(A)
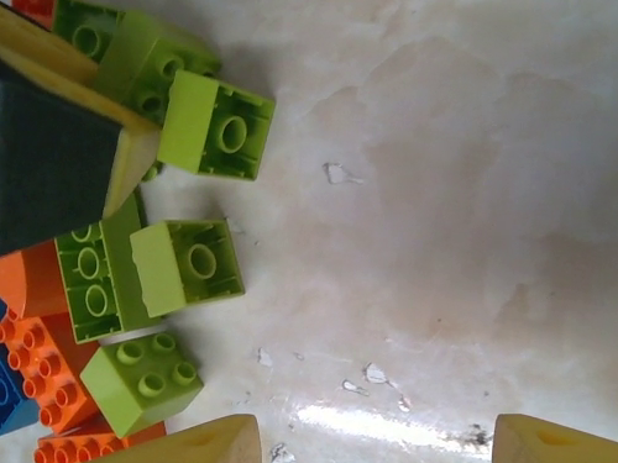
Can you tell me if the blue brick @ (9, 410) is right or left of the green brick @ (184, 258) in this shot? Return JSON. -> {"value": "left"}
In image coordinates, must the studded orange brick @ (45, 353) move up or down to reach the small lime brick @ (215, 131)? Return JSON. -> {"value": "up"}
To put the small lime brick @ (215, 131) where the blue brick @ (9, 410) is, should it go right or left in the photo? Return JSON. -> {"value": "left"}
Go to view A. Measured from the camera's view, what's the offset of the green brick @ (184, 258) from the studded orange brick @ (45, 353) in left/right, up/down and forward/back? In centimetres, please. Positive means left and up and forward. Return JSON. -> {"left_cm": -8.3, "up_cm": 4.4, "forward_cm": -4.7}
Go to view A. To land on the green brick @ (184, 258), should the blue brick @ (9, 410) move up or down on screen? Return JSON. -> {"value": "up"}
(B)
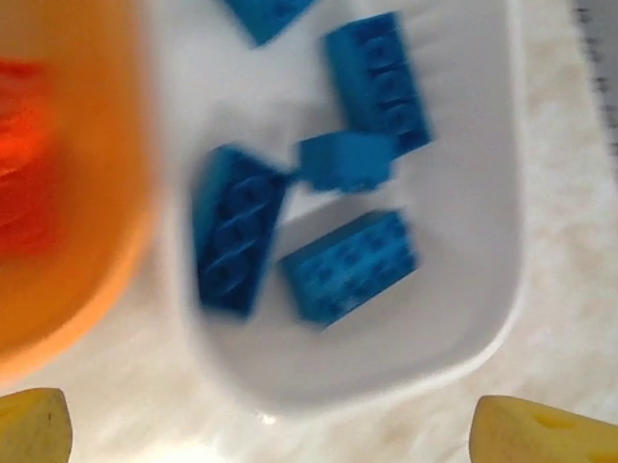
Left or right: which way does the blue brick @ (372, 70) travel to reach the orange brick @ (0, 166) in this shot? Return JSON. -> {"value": "left"}
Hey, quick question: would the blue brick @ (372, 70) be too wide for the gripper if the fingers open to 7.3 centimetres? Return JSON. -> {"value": false}
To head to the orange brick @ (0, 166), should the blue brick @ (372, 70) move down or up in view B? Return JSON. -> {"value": "down"}
